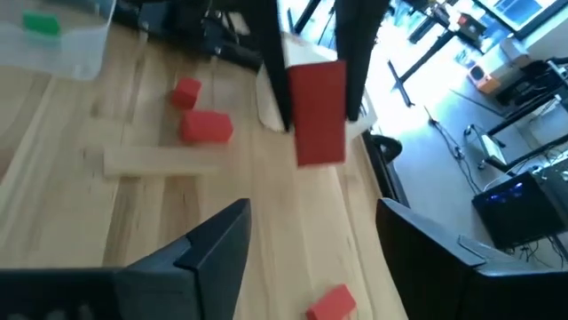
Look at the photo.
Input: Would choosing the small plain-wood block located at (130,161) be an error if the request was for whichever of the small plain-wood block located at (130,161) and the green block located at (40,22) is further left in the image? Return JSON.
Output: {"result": "yes"}
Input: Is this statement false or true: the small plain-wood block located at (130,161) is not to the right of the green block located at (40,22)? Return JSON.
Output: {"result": "false"}
